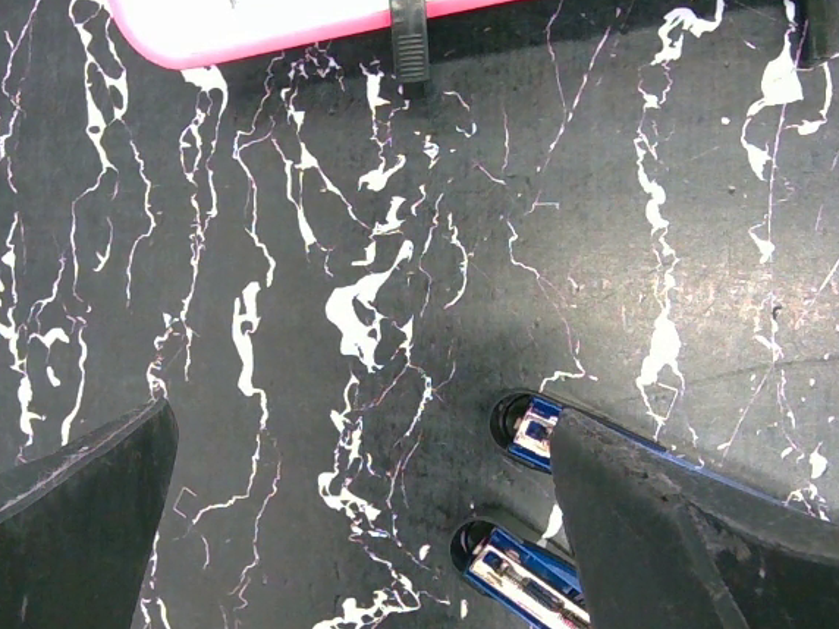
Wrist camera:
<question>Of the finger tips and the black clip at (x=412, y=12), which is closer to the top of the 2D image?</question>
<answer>The black clip at (x=412, y=12) is closer to the top edge than the finger tips.</answer>
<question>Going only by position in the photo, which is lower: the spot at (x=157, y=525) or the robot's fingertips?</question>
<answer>In the photo, the spot at (x=157, y=525) appears lower than the robot's fingertips.</answer>
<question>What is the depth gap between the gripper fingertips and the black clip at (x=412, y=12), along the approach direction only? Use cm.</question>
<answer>15.0 cm ahead.</answer>
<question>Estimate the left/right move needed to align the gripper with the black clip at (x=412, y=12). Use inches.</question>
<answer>Probably 0.7 in to the right.</answer>
